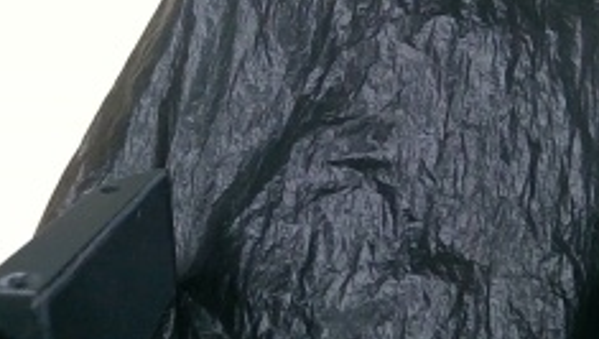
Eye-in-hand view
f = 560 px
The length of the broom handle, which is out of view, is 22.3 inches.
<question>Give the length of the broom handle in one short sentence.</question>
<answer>The broom handle is 22.3 inches long.</answer>
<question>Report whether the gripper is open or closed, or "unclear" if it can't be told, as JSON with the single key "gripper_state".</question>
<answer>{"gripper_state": "unclear"}</answer>
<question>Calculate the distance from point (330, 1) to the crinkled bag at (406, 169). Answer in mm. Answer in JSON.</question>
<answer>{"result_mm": 43}</answer>
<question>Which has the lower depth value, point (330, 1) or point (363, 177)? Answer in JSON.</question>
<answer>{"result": "point (363, 177)"}</answer>
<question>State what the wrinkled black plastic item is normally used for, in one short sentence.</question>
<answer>It looks like a plastic bag, which is normally used to hold things such as trash.</answer>
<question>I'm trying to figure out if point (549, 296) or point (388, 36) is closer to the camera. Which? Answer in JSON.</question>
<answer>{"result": "point (549, 296)"}</answer>
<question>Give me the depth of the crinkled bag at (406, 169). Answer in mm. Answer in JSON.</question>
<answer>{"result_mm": 96}</answer>
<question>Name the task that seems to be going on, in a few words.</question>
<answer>Possibly handling a black plastic bag</answer>
